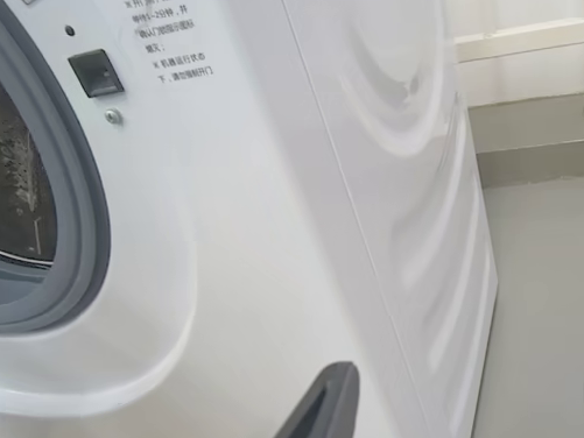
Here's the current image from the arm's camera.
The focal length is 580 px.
In this picture, how far from the camera is the spot at pixel [70, 366]?
[1] 24.7 cm
[2] 12.2 cm
[3] 101.6 cm
[4] 50.1 cm
4
Is the spot at pixel [167, 337] nearer the camera than the spot at pixel [305, 167] is?
[1] Yes
[2] No
2
What's the camera depth reading for the spot at pixel [519, 135]?
[1] 48.4 cm
[2] 11.7 cm
[3] 98.4 cm
[4] 23.8 cm
3
